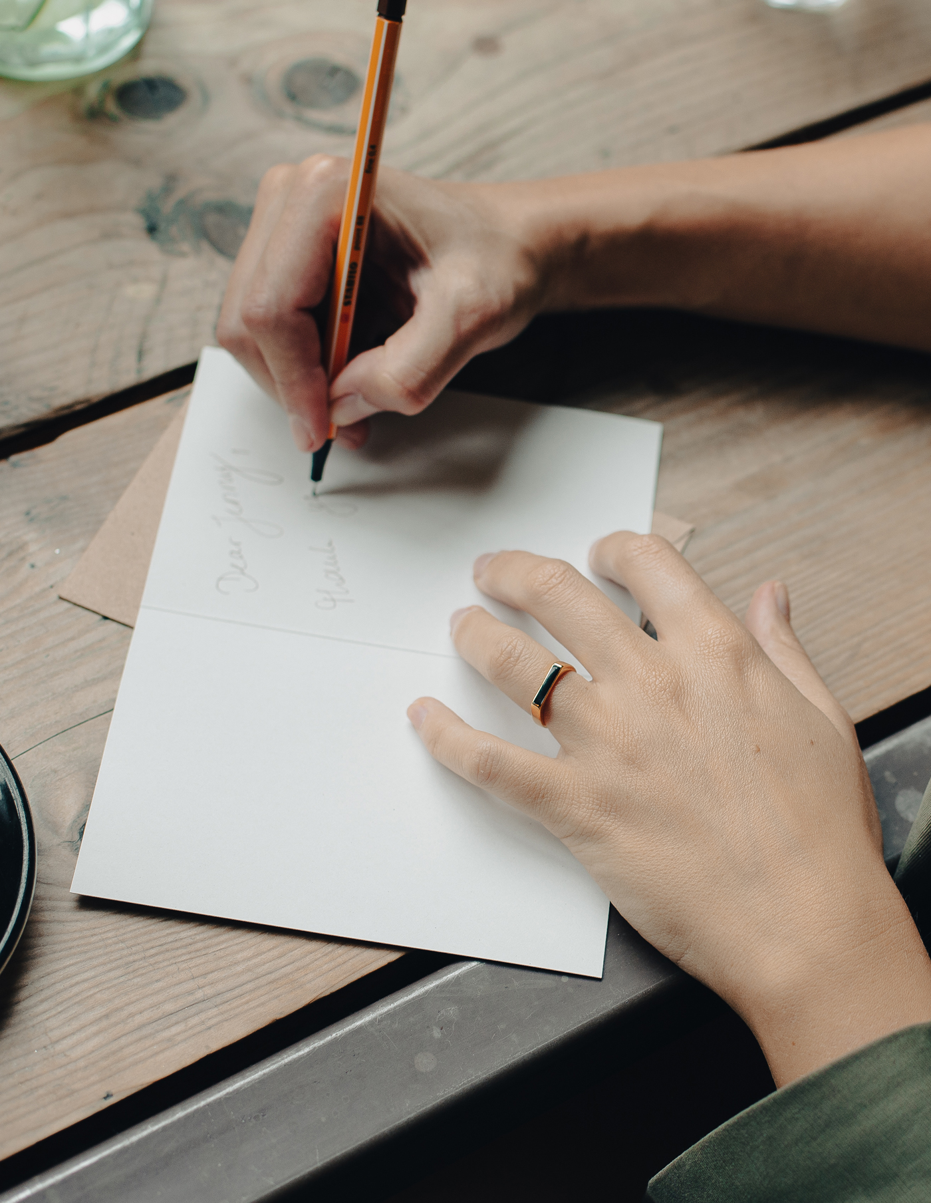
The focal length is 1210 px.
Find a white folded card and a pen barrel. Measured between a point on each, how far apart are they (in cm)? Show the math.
White folded card: pixel (342, 667), depth: about 37.9 cm
Pen barrel: pixel (358, 193), depth: about 36.8 cm
Offset in the image plane: about 14.5 cm
Depth offset = 37.9 - 36.8 = 1.1 cm
Total distance = sqrt(offset in the image plane^2 + depth offset^2) = sqrt(14.5^2 + 1.1^2) = 14.5 cm
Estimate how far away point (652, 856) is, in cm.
34.8
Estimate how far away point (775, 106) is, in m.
0.490
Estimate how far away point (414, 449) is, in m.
0.417
